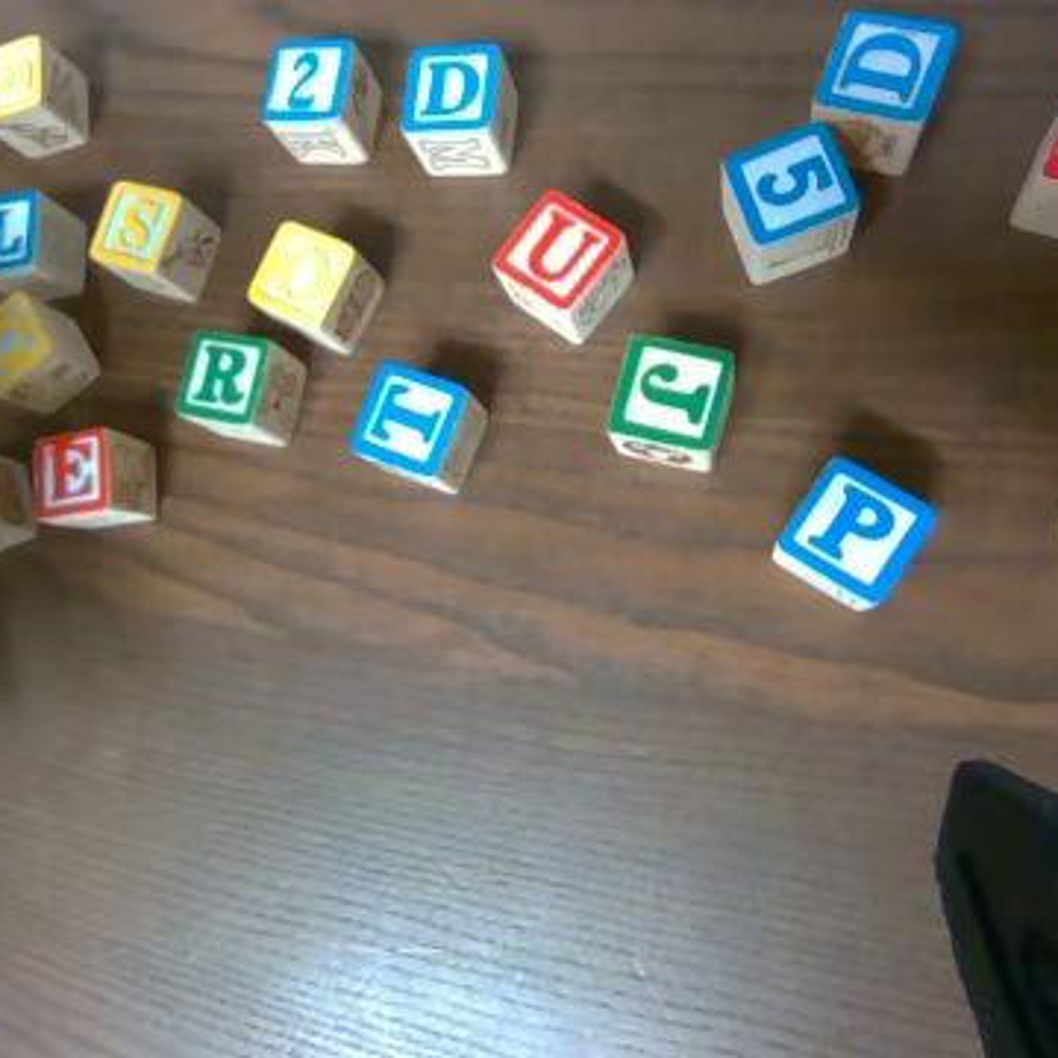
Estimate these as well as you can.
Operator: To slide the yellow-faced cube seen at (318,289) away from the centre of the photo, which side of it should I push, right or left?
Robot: right
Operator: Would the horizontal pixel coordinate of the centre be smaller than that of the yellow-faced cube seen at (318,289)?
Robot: no
